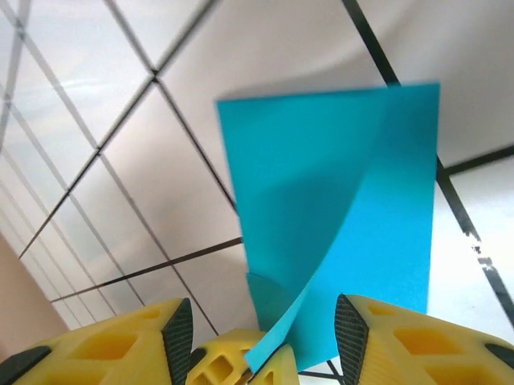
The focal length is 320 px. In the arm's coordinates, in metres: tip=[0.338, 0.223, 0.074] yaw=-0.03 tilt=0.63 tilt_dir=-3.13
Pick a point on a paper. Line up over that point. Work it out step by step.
Paper: pixel (332, 168)
Spot straight below the gripper: (346, 220)
Gap right in the image ≈ -0.008 m
Gap up in the image ≈ 0.022 m
Image right, in the arm's axes = (cos(yaw), sin(yaw)) = (cos(-0.03), sin(-0.03)) = (1.000, -0.030)
Image up, in the arm's axes = (-sin(yaw), cos(yaw)) = (0.030, 1.000)
Move = gap right × image right + gap up × image up = -0.008 × (1.000, -0.030) + 0.022 × (0.030, 1.000) = (-0.007, 0.022) m
New position = tip + move = (0.338, 0.223) + (-0.007, 0.022) = (0.331, 0.245) m
Distance to move = √((-0.007)² + 0.022²) = 0.023 m
Already lined up (within 0.02 m)? 0.023 ≥ 0.02, so no
